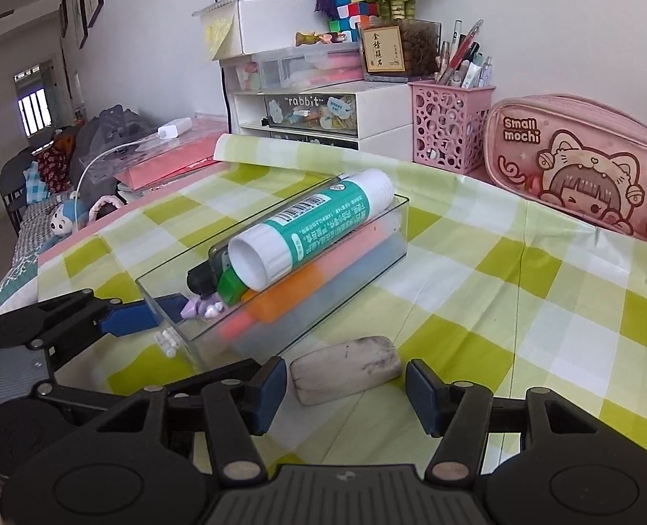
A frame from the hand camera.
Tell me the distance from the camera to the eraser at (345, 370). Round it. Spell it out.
sixteen centimetres
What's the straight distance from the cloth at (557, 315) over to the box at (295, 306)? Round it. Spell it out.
sixteen centimetres
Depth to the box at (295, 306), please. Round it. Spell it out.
eighteen centimetres
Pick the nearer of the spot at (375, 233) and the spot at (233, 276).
the spot at (233, 276)
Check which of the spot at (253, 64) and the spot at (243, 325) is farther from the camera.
the spot at (253, 64)
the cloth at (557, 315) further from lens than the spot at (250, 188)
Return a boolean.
false
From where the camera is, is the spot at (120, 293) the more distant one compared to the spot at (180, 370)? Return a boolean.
true
